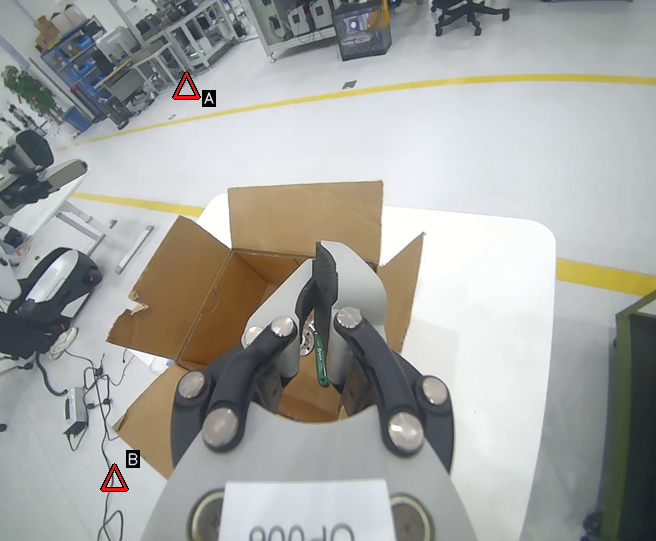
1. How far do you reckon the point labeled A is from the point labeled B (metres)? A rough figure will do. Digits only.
5.2
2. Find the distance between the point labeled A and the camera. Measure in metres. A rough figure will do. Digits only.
4.1
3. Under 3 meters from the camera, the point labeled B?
yes
